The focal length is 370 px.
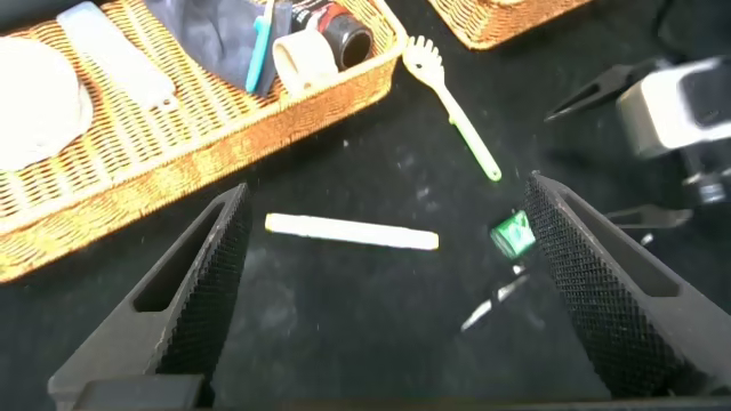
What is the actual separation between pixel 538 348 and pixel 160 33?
0.468m

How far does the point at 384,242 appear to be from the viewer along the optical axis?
1.073ft

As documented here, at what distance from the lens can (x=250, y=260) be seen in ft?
1.033

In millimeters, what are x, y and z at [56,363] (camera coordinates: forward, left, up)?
(269, 223, -118)

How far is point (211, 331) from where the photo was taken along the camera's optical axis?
0.089m

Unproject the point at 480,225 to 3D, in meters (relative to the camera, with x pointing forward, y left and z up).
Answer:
(0.354, -0.117, -0.021)

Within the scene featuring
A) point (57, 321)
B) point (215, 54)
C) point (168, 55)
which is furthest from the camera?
point (168, 55)

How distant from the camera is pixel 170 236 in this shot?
1.031 feet

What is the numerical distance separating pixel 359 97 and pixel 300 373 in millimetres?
252

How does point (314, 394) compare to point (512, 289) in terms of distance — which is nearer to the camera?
point (314, 394)

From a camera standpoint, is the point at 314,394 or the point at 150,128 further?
the point at 150,128

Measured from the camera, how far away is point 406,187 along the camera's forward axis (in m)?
0.358

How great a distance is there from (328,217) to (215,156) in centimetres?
10.9

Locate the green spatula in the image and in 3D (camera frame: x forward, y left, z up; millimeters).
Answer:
[455, 107], at (383, -100, 100)

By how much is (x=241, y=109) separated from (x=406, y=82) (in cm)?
17.5

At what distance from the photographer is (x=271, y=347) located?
29.2 centimetres

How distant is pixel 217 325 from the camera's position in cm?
9.2

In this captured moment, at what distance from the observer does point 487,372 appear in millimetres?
306
